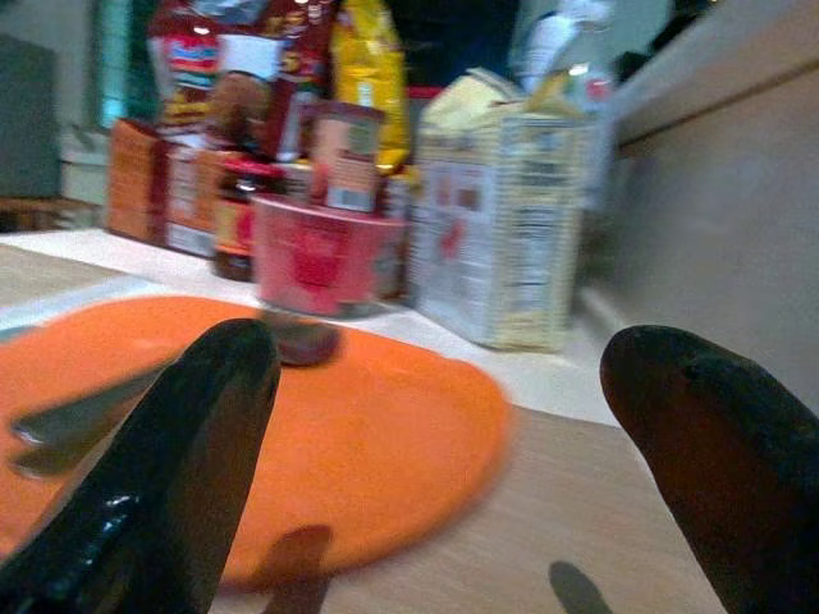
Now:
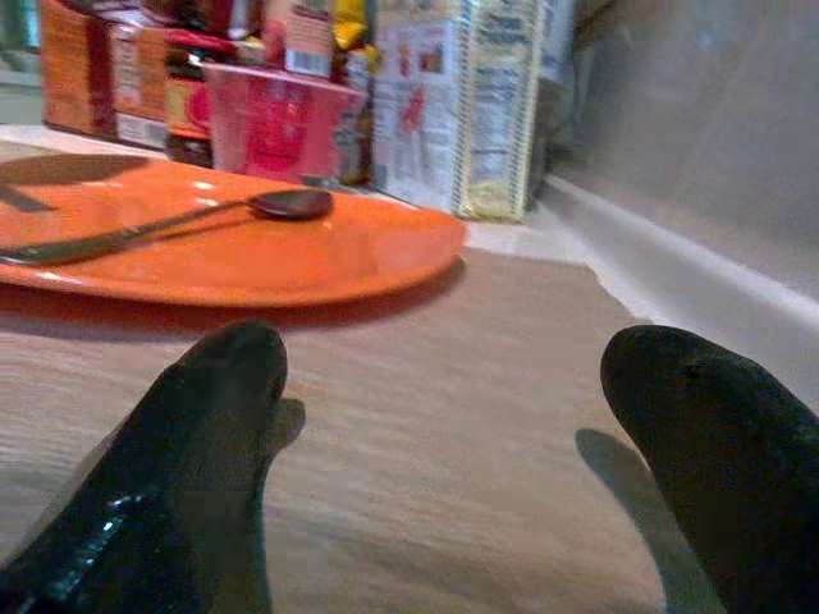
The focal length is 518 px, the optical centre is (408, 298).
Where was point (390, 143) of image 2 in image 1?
[428, 266]
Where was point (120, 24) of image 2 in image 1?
[182, 147]
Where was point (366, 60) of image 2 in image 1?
[407, 184]
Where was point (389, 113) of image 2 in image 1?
[428, 237]
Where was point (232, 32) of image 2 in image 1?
[282, 155]
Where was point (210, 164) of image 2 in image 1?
[252, 282]
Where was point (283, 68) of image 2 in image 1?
[325, 205]
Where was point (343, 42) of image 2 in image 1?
[385, 168]
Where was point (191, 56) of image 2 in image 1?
[241, 182]
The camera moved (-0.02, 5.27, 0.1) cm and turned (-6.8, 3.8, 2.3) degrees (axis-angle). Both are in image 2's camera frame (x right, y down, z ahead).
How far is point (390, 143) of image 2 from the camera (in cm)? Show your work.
In image 1: (428, 266)
Lens distortion: small
Corrected for the turn = (428, 266) rotated by (6.8, -3.8, -2.3) degrees = (391, 203)
Disparity in y = 203 − 143 = 60 px
Pixels from centre = 203 − 298 = -95 px
Depth = (focal length × move down − pixels from centre × move ahead) ÷ disparity = (518 × 5.27 − (-95) × 0.1) ÷ 60 = (2729.86 − (-9.5)) ÷ 60 = 2739.36 ÷ 60 = 45.7 cm
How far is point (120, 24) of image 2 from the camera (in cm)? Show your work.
In image 1: (182, 147)
Lens distortion: small
Corrected for the turn = (182, 147) rotated by (6.8, -3.8, -2.3) degrees = (121, 82)
Disparity in y = 82 − 24 = 58 px
Pixels from centre = 82 − 298 = -216 px
Depth = (focal length × move down − pixels from centre × move ahead) ÷ disparity = (518 × 5.27 − (-216) × 0.1) ÷ 58 = (2729.86 − (-21.6)) ÷ 58 = 2751.46 ÷ 58 = 47.4 cm
